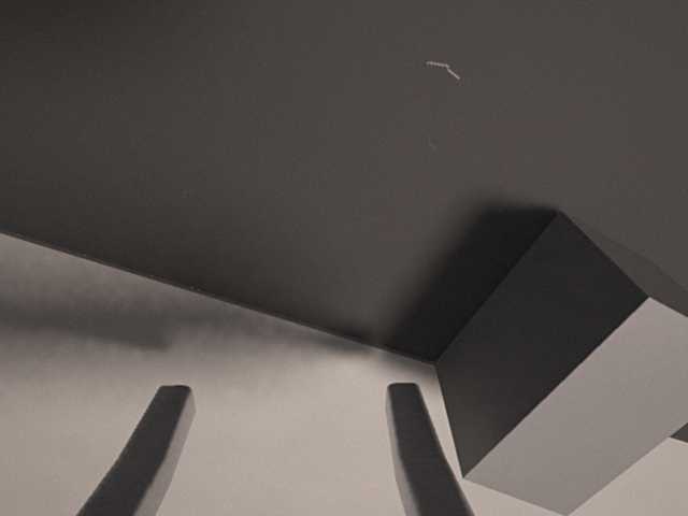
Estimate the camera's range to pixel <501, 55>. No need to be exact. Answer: 4 inches
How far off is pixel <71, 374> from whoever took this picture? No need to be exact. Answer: 5 inches
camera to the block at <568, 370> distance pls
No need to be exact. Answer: 3 inches
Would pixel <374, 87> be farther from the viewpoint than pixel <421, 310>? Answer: no
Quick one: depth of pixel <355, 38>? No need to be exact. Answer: 4 inches
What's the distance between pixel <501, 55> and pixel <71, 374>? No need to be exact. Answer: 6 inches
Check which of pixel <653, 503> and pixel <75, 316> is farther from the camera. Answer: pixel <653, 503>
